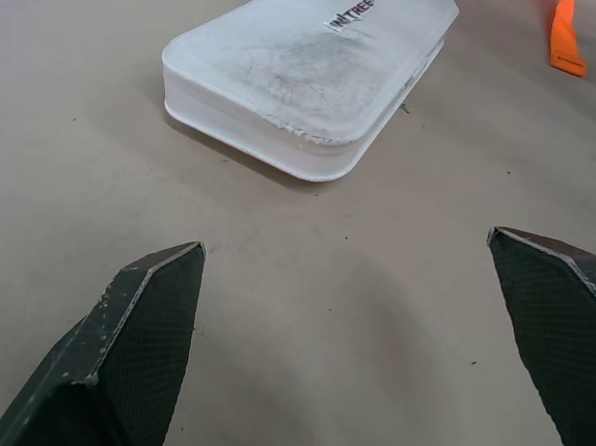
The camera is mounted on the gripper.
Operator: Of the spot at pixel <324, 321> and the spot at pixel <593, 389>, which one is farther from the camera?
Robot: the spot at pixel <324, 321>
Operator: Where in the image can you see the white box?
Robot: <321, 67>
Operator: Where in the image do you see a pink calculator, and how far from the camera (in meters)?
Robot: pink calculator not visible
Operator: Calculate the distance from the spot at pixel <565, 249> to the spot at pixel <541, 385>.
Robot: 0.027 m
